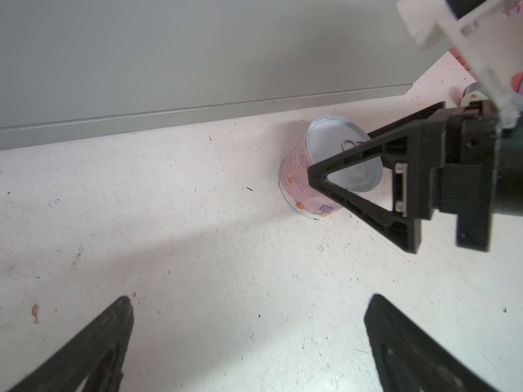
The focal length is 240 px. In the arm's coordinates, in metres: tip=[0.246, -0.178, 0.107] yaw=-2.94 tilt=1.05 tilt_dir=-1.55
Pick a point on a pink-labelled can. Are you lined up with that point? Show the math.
Pink-labelled can: pixel (332, 135)
Going straight down, the gripper lands at: (205, 323)
Error right in the picture ≈ 0.093 m
Error up in the picture ≈ 0.137 m
Picture right, in the arm's axes = (cos(yaw), sin(yaw)) = (cos(-2.94), sin(-2.94)) = (-0.980, -0.200)
Picture up, in the arm's axes = (-sin(yaw), cos(yaw)) = (0.200, -0.980)
Move = error right × picture right + error up × picture up = 0.093 × (-0.980, -0.200) + 0.137 × (0.200, -0.980) = (-0.064, -0.153) m
Target = tip + move = (0.246, -0.178) + (-0.064, -0.153) = (0.182, -0.331) m
Length of the move = √((-0.064)² + (-0.153)²) = 0.166 m
Lined up (within 0.02 m)? 0.166 ≥ 0.02, so no
